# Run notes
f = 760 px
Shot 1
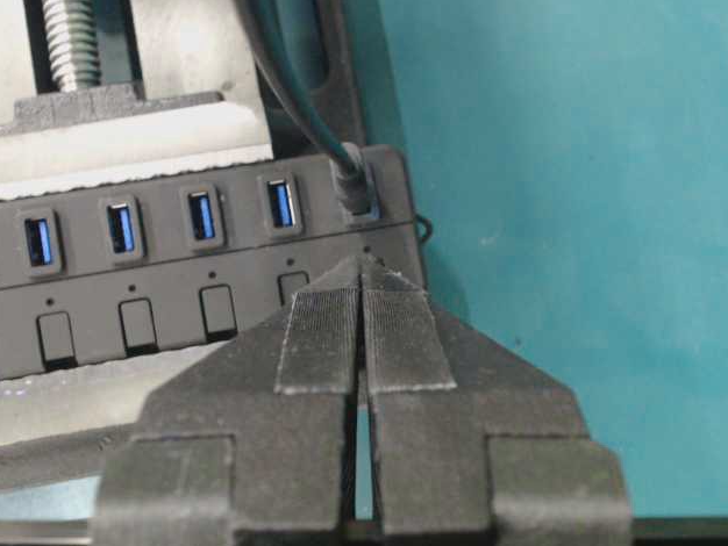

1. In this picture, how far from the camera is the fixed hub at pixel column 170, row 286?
196 mm
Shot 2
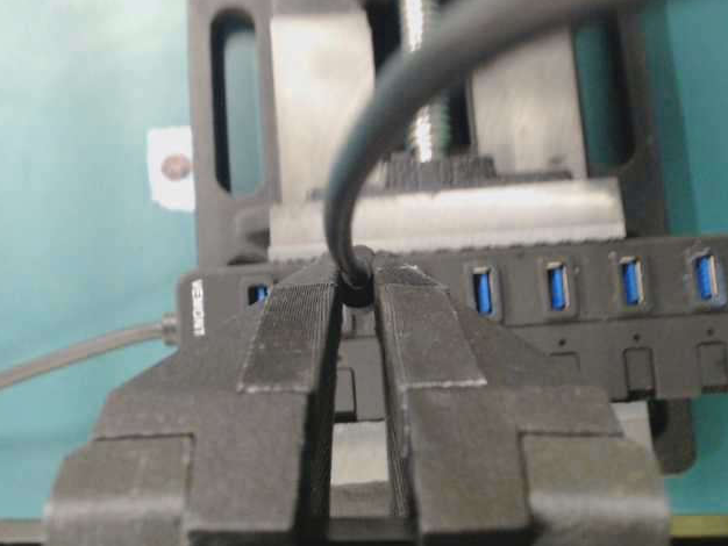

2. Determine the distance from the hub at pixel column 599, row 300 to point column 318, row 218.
82 mm
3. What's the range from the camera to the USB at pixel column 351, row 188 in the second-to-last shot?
175 mm
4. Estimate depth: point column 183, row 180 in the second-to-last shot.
199 mm
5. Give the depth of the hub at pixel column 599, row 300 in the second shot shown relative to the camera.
210 mm
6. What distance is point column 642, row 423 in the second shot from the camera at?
205 mm
